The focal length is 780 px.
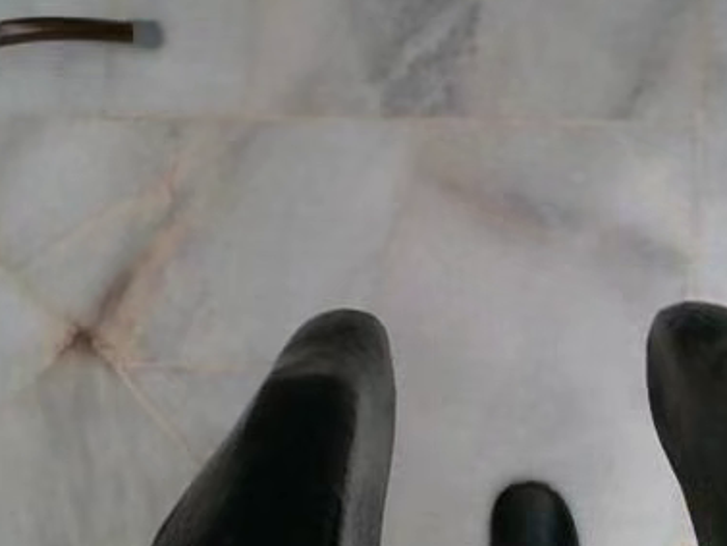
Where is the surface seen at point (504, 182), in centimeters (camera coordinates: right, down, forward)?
(12.7, -8.1, 69.9)

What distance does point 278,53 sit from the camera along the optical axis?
779 millimetres

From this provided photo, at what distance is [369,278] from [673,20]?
36.5 centimetres

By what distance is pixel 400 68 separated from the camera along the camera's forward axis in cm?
74.5

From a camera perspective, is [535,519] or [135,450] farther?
[135,450]

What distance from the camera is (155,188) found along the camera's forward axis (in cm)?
77.9

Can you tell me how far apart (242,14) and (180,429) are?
1.343ft

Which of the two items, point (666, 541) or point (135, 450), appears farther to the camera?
point (135, 450)

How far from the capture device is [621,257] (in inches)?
26.09

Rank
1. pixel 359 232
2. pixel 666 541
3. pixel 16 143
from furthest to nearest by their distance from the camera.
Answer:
pixel 16 143 → pixel 359 232 → pixel 666 541

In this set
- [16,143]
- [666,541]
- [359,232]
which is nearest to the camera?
[666,541]

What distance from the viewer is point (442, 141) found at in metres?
0.720

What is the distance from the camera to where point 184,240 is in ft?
2.490

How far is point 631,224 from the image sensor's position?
2.187ft

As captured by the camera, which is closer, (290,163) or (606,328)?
(606,328)

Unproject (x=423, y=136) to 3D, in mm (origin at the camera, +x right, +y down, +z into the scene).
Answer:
(56, -126, 725)

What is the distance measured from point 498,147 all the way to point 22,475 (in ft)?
1.751

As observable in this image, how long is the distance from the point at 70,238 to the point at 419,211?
345mm

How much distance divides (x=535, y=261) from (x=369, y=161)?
18.0cm

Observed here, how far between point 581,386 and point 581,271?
10.0 centimetres

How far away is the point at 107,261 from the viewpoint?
2.543 feet

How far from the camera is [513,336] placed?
669mm

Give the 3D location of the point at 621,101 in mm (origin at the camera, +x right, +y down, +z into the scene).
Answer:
(233, -155, 691)
